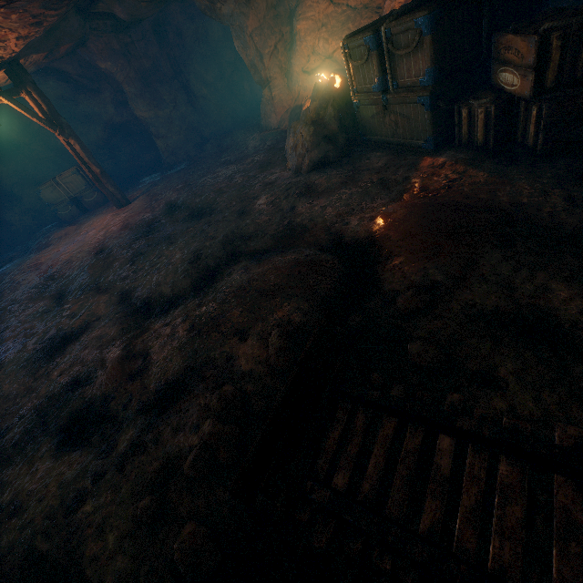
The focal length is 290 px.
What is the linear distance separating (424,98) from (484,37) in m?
1.02

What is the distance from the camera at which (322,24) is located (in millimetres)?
8016

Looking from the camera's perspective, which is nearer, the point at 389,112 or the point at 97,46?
the point at 389,112

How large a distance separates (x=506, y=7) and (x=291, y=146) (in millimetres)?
4286

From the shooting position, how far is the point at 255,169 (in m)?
8.04

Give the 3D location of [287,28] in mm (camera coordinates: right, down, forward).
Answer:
(-126, -8058, 8938)

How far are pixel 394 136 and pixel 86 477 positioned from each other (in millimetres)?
6465

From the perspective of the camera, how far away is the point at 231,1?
8.44 meters

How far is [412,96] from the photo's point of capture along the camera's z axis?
4492 millimetres

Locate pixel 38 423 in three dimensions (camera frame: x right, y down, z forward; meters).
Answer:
(-3.06, 1.59, 3.53)

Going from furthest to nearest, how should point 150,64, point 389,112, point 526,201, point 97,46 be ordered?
point 150,64, point 97,46, point 389,112, point 526,201

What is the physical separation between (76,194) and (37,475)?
44.6 feet

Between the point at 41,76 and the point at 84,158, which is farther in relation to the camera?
the point at 41,76

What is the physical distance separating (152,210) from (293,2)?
23.6 feet

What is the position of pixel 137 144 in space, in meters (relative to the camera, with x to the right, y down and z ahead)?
(-7.99, -7.61, 15.09)

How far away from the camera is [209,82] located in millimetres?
15000

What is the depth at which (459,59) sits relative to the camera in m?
4.17

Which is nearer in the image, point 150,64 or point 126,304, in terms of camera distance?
point 126,304

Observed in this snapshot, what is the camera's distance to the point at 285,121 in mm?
9930

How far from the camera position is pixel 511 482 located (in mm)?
1586

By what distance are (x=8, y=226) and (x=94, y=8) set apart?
11287 millimetres

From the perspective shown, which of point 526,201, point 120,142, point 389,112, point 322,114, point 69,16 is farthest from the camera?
point 120,142

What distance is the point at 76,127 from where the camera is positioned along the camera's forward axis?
47.5ft
